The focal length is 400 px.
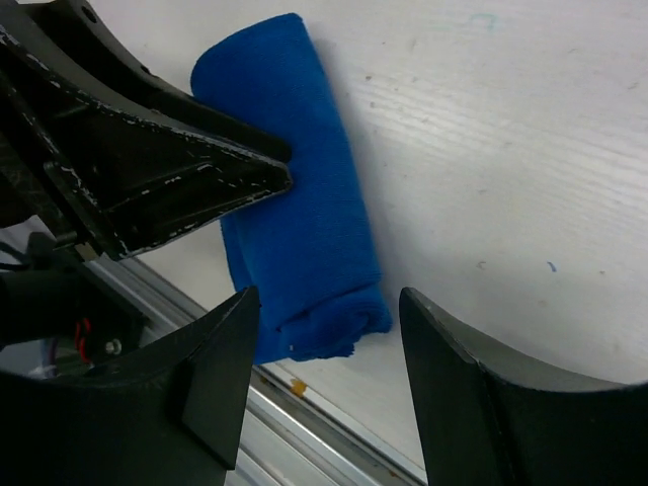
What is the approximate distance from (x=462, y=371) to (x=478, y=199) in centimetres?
13.7

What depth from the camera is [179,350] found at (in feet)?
0.283

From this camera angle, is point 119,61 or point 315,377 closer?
point 119,61

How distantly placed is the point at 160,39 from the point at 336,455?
0.341 meters

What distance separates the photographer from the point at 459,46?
202mm

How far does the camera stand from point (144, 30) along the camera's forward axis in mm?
336

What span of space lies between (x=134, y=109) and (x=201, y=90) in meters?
0.070

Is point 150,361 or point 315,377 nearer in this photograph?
point 150,361

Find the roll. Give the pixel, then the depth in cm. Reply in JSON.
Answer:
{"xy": [305, 233], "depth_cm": 19.7}

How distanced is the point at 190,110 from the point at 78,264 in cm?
25.6

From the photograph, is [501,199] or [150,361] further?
[501,199]

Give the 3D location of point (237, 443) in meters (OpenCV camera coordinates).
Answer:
(-0.028, 0.058, 0.118)

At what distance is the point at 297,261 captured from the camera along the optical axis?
0.645 ft

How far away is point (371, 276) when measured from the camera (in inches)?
7.71

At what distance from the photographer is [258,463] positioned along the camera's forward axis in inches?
10.71

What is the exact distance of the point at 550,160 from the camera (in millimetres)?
182

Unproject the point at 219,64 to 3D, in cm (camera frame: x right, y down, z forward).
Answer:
(-6.0, -9.9, 21.1)

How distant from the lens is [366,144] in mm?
230
